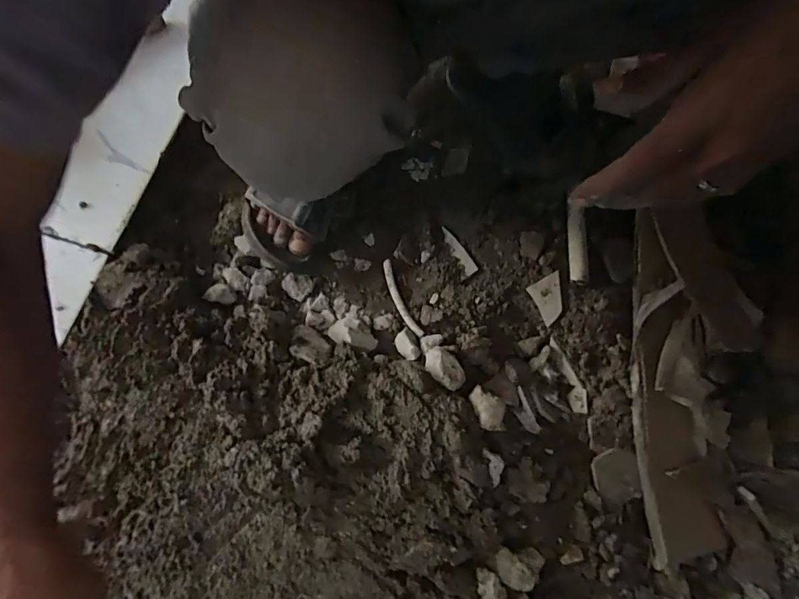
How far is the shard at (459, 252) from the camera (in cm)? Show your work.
Opposite edges: (444, 226), (472, 275)
Actual size ≈ 7.4 cm
Size in pixels = √((472 - 444)² + (275 - 226)²) = 56 px
Focal length ≈ 450 px
Distance = focal length · actual size / size in pixels = 450 · 7.4 / 56 = 59.5 cm
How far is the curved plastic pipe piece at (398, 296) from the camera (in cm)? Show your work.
Opposite edges: (383, 261), (420, 338)
Actual size ≈ 11.0 cm
Size in pixels = √((420 - 383)² + (338 - 261)²) = 85 px
Distance = focal length · actual size / size in pixels = 450 · 11.0 / 85 = 58.2 cm
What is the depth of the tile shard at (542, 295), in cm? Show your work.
Opposite edges: (533, 283), (554, 322)
Actual size ≈ 5.6 cm
Size in pixels = √((554 - 533)² + (322 - 283)²) = 44 px
Distance = focal length · actual size / size in pixels = 450 · 5.6 / 44 = 57.3 cm
